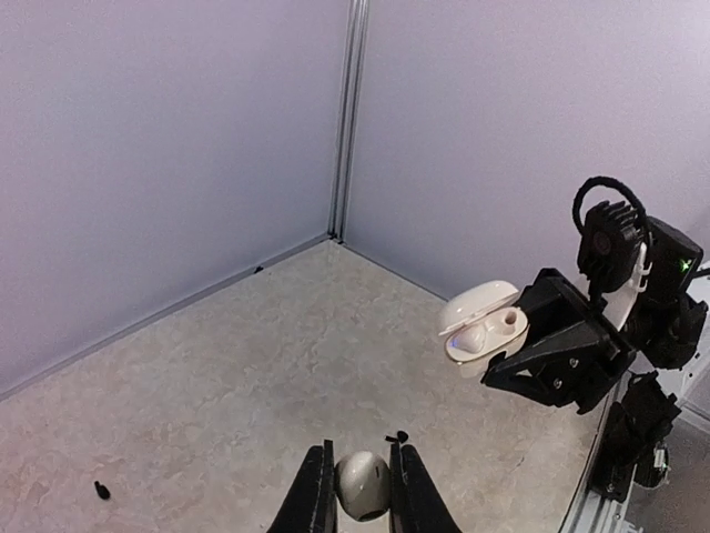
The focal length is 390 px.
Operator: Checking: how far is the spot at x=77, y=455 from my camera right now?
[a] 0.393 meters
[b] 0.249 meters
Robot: a
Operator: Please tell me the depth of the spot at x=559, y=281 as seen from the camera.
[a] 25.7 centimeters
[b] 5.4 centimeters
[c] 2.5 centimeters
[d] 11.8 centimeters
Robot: a
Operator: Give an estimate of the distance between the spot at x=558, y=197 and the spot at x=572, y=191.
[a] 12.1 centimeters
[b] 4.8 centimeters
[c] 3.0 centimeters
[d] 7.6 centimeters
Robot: c
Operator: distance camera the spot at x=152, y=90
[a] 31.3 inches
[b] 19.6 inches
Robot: b
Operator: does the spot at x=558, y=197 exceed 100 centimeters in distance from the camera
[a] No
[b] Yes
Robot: a
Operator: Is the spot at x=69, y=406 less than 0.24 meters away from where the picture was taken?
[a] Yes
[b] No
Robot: b
